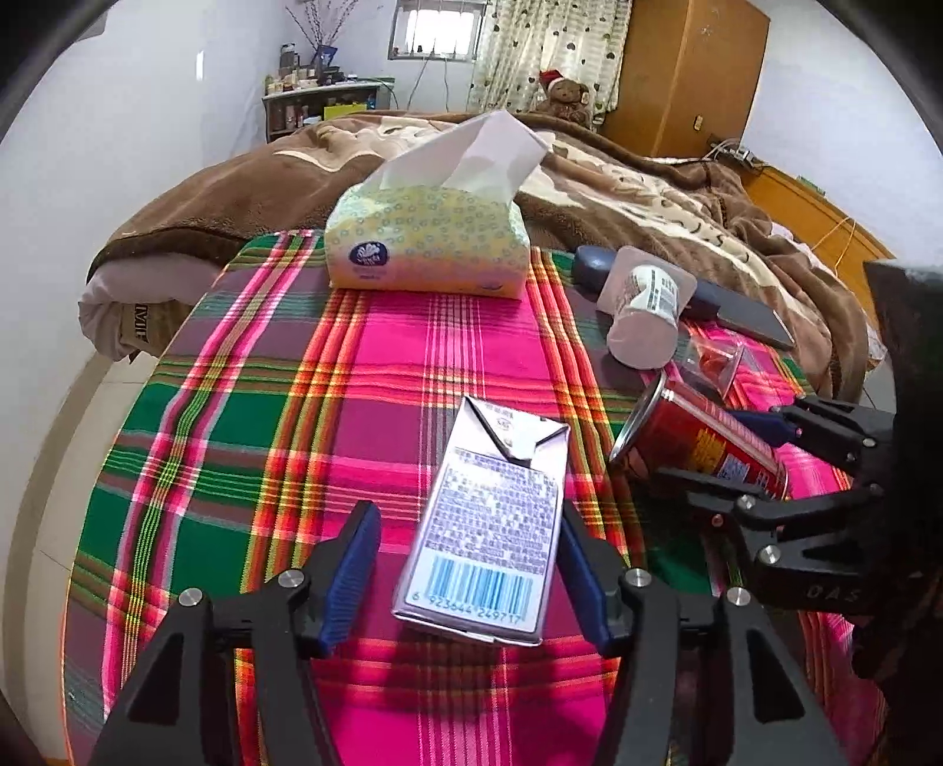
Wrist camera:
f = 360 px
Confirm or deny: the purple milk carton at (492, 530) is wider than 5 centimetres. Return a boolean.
false

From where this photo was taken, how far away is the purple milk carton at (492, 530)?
approximately 0.090 metres

